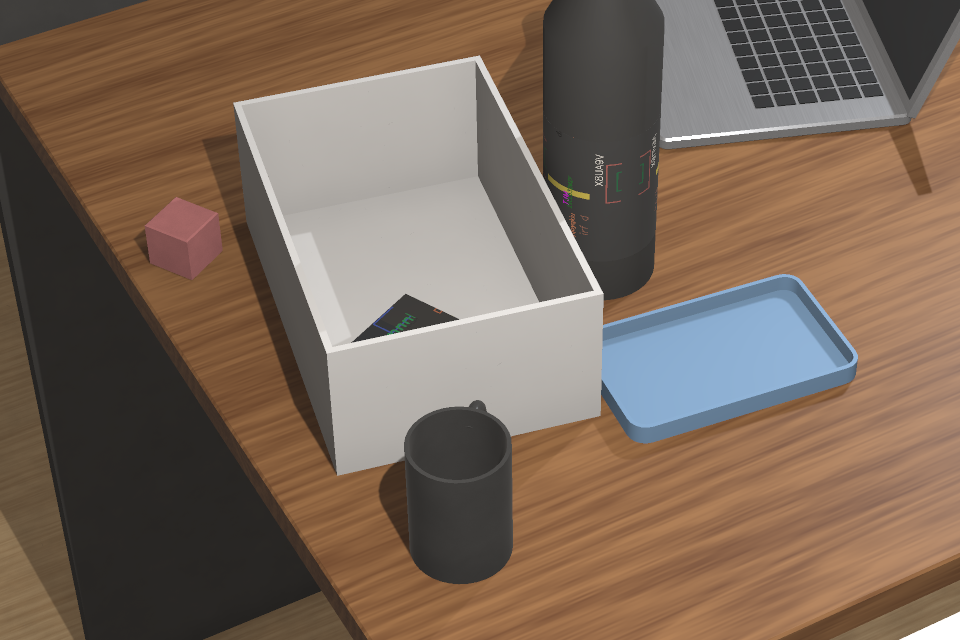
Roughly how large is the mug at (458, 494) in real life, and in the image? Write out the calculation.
Real size ≈ 12.1 cm
Edges: (457, 407), (460, 583)
Size in the image = √((460 - 457)² + (583 - 407)²) = 176 px
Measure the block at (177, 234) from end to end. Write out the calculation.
Real size ≈ 6.5 cm
Edges: (147, 223), (220, 252)
Size in the image = √((220 - 147)² + (252 - 223)²) = 79 px
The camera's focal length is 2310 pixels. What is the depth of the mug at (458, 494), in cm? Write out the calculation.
Distance = focal length · real size / size in the image = 2310 · 12.1 / 176 = 158.8 cm
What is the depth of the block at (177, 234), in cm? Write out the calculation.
Distance = focal length · real size / size in the image = 2310 · 6.5 / 79 = 190.1 cm
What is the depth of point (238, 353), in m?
1.756
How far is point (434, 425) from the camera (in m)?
1.568
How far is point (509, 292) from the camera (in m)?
1.798
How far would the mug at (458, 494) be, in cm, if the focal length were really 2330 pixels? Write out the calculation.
Distance = focal length · real size / size in the image = 2330 · 12.1 / 176 = 160.2 cm
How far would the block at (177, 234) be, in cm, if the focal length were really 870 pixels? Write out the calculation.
Distance = focal length · real size / size in the image = 870 · 6.5 / 79 = 71.6 cm
